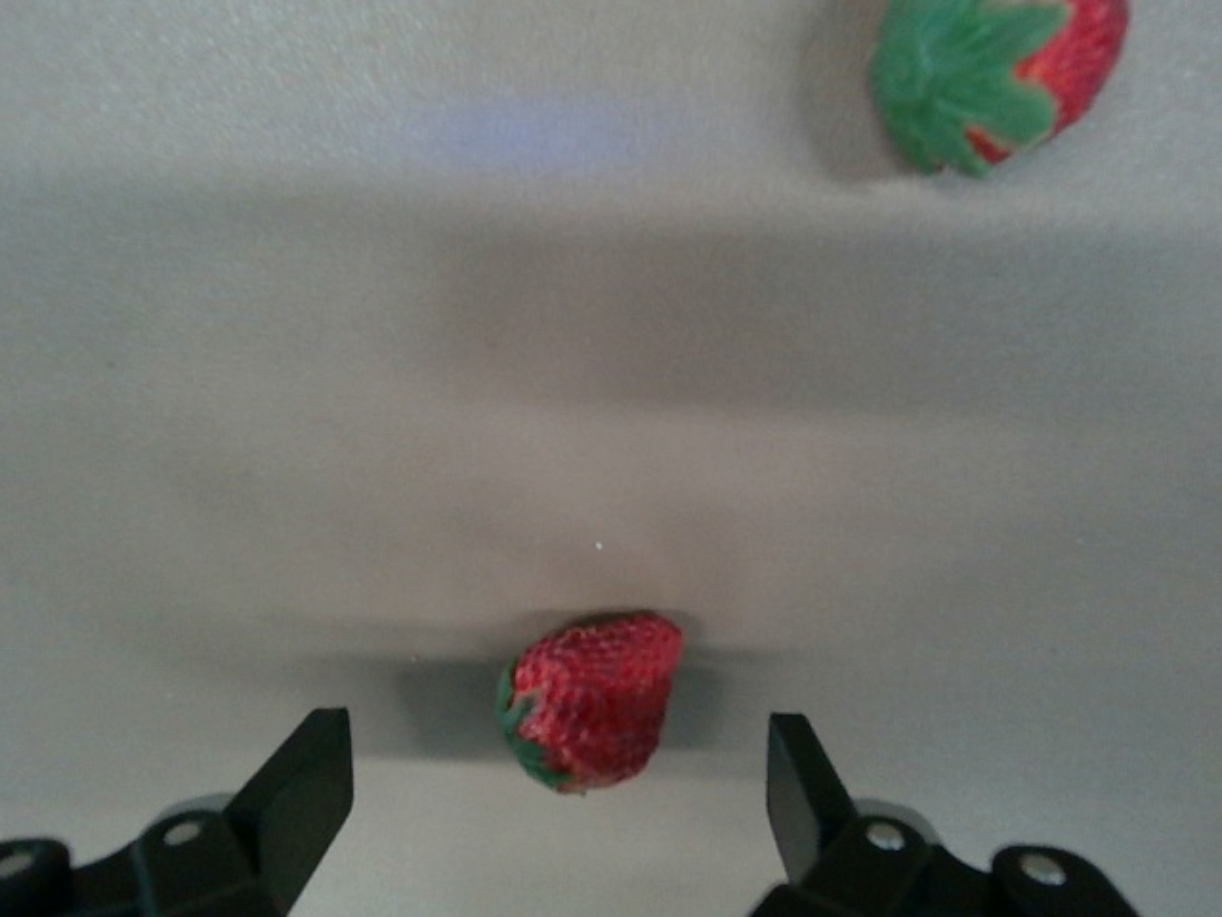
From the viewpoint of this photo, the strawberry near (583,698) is 0.140 m away.
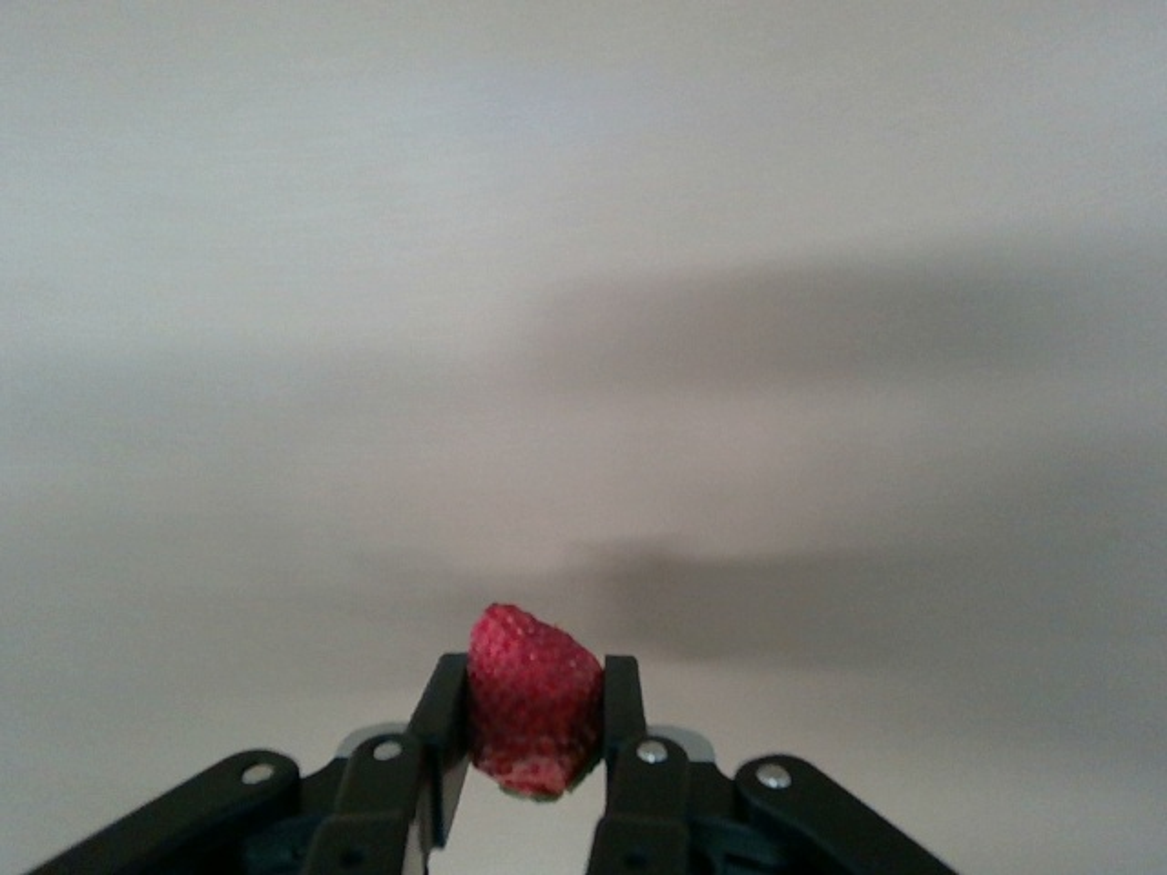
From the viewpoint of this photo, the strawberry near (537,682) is 0.139 m away.
